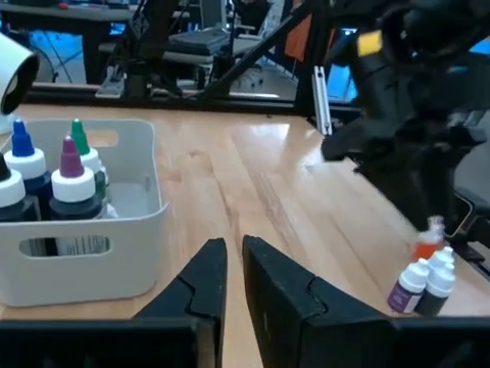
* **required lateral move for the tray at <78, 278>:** left
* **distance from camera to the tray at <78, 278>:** 24.4 cm
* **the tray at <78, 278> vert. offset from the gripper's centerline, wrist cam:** 9.1 cm down
